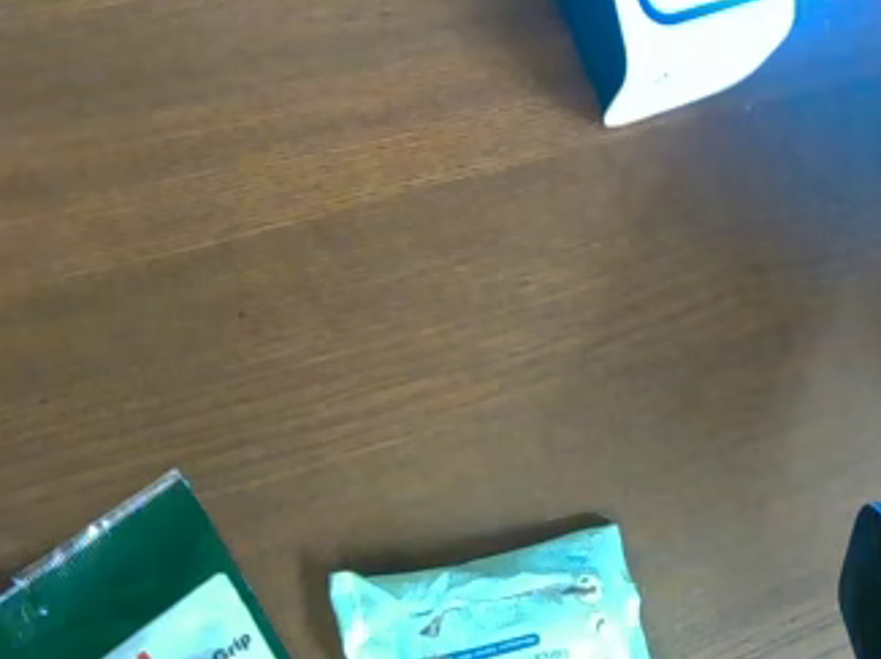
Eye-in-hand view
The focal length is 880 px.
the packet near [494, 644] vertical alignment error from the tool axis, hand camera - 215 mm down
L/R of the packet near [494, 644] w.r.t. gripper - Right
the packet near [494, 644] depth from viewpoint - 340 mm
